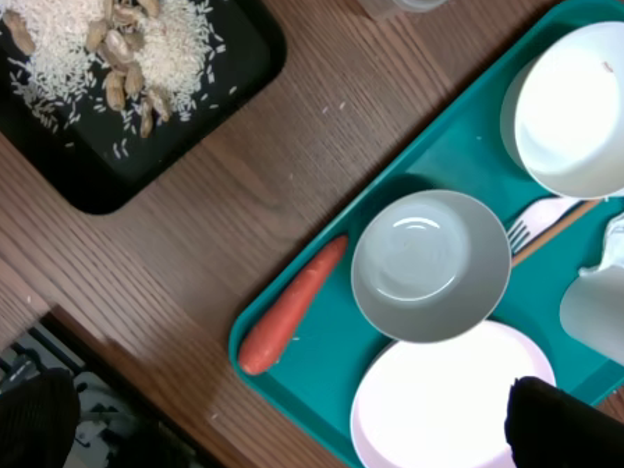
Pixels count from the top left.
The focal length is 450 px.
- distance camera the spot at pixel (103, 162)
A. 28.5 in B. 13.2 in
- B
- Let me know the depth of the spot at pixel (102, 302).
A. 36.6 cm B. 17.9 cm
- A
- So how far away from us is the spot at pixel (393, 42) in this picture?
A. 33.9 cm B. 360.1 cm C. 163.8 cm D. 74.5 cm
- A
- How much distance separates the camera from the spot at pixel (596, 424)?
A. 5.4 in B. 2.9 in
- B
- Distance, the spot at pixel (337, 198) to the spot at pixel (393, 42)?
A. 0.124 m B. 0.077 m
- A
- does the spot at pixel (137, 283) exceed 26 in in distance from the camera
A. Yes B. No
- B
